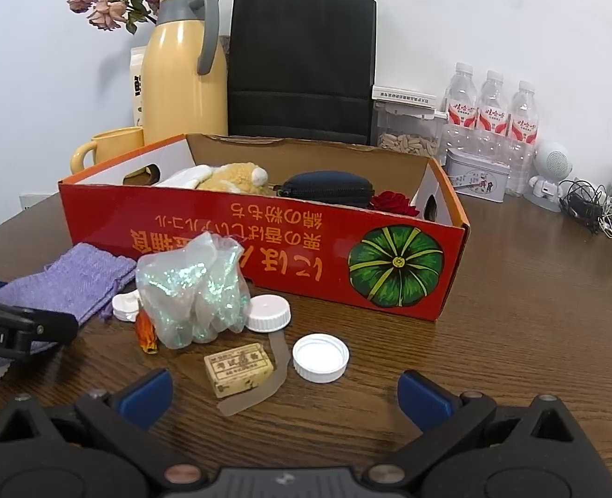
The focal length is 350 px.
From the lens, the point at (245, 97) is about 568mm away.
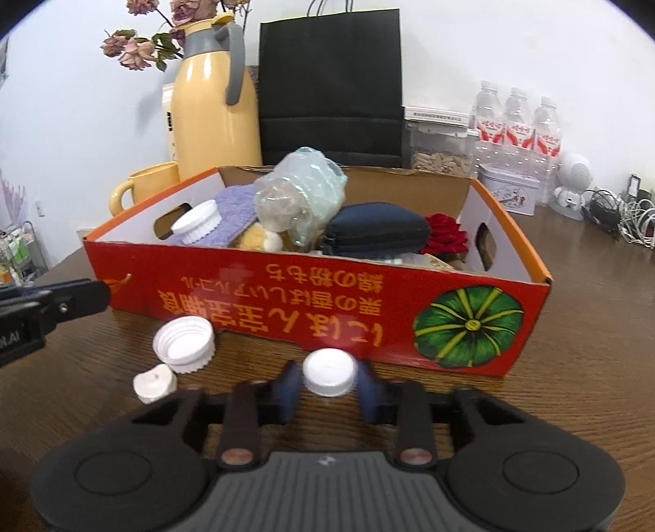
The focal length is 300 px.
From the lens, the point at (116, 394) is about 153mm away.
